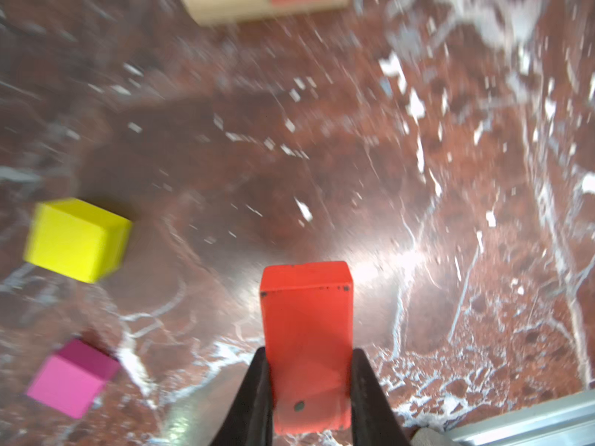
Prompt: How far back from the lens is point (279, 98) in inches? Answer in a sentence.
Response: It's about 5.3 inches away.

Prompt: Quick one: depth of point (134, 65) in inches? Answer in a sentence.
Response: I'd say 5.2 inches.

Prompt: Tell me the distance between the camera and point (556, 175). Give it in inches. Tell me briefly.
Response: Depth: 5.7 inches.

